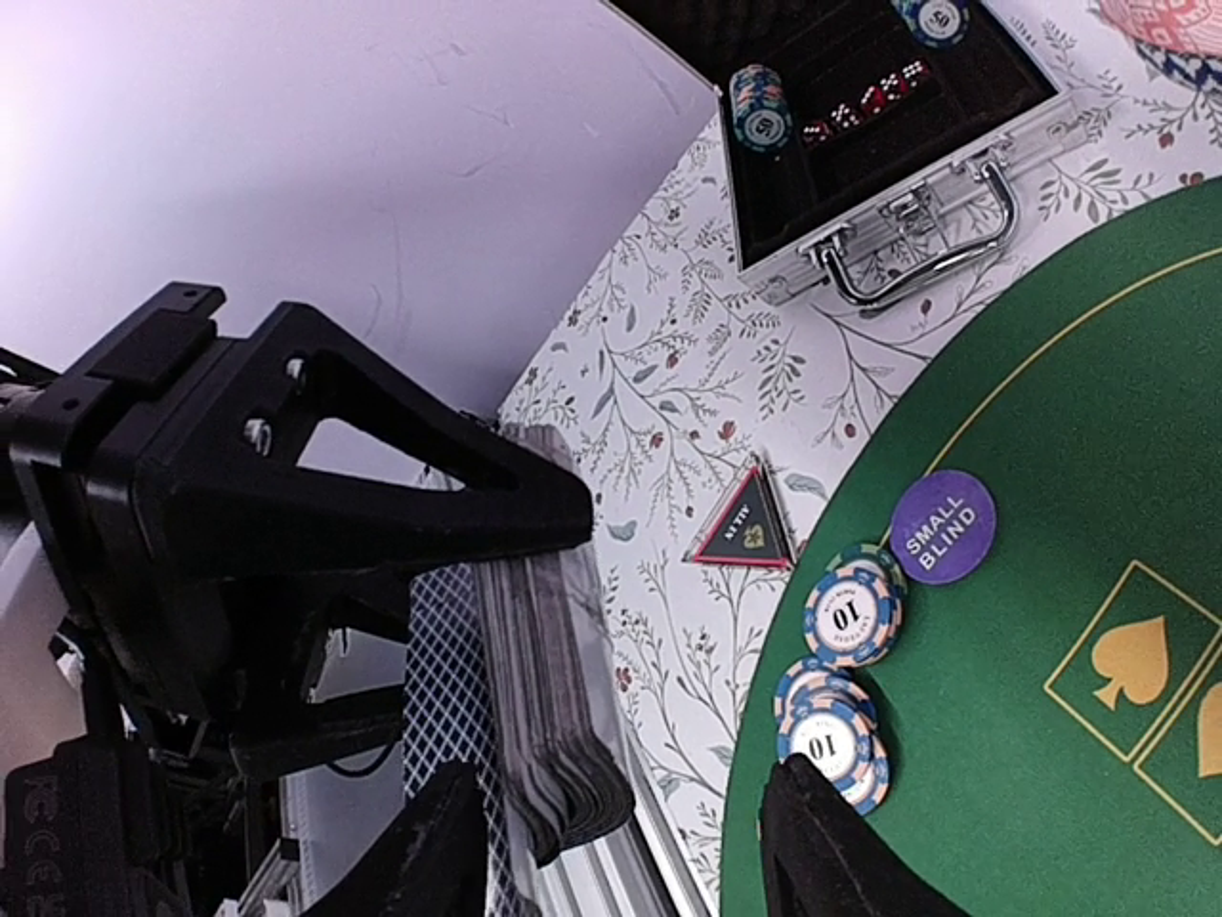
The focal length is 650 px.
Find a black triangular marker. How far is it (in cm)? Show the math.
Position in the image: (745, 522)
Endpoints: (741, 566), (747, 471)
Apparent span = sqrt((747 - 741)**2 + (566 - 471)**2) = 95 px
Actual span ~ 4.9 cm
Depth = focal length * actual span / apparent span = 650 * 4.9 / 95 = 33.5 cm
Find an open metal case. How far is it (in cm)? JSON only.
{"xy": [879, 115], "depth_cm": 32.7}
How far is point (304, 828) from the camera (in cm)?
61.9
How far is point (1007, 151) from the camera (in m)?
0.245
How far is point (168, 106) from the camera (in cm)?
39.3
